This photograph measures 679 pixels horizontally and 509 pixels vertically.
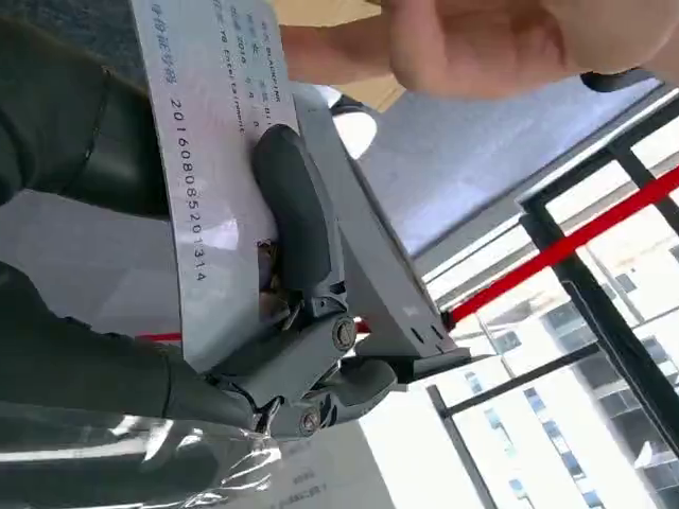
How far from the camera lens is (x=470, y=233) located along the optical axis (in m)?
3.39

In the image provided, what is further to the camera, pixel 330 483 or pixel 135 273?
pixel 330 483

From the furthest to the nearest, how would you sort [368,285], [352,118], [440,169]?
1. [440,169]
2. [352,118]
3. [368,285]

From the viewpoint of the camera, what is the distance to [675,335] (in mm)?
2822

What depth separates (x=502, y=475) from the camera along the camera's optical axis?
10.955 ft

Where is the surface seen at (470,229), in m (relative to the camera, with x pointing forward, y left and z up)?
(3.392, -0.945, 0.181)

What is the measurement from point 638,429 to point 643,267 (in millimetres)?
992

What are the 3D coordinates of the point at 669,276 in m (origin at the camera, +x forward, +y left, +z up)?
(2.878, -2.000, -0.132)

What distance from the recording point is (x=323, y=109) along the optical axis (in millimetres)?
1564

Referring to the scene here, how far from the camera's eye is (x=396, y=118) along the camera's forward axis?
1.96 meters

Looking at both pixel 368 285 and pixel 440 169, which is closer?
pixel 368 285

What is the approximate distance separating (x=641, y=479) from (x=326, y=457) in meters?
1.90

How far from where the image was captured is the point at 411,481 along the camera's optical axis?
298.7 centimetres

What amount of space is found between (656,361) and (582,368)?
398mm

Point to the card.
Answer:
[207, 160]

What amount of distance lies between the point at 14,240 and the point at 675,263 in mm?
3459

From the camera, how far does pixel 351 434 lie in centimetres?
298.9

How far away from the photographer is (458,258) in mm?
3582
